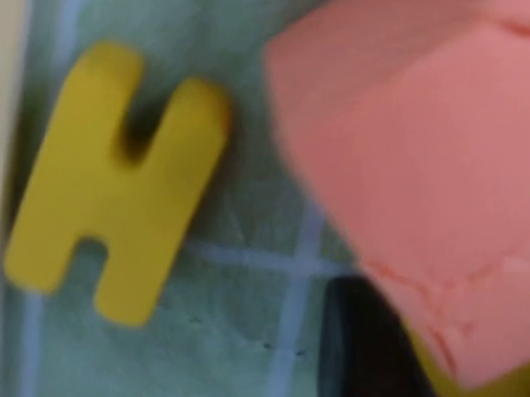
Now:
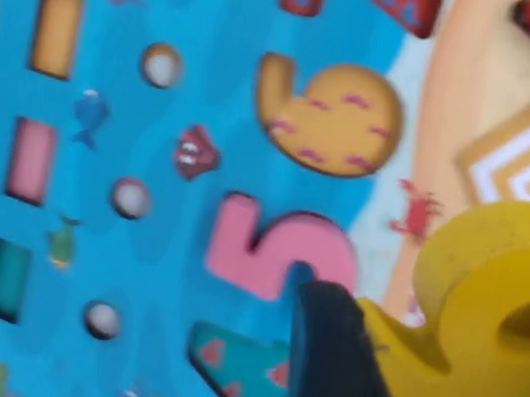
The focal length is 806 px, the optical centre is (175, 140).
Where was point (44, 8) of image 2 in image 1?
out of view
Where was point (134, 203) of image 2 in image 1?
out of view
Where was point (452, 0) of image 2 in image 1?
out of view
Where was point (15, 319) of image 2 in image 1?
out of view
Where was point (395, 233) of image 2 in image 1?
out of view
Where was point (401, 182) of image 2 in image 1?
out of view
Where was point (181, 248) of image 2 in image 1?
out of view
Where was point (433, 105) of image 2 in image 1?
out of view
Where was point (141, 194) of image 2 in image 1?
out of view
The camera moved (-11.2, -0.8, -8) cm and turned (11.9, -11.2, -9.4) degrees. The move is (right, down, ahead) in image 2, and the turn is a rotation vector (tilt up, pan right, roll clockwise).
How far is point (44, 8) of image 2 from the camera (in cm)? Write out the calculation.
Same point in image 1: out of view, so can't triangulate
Depth ≈ 23.9 cm
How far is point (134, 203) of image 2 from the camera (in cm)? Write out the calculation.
Same point in image 1: out of view, so can't triangulate
Depth ≈ 24.1 cm
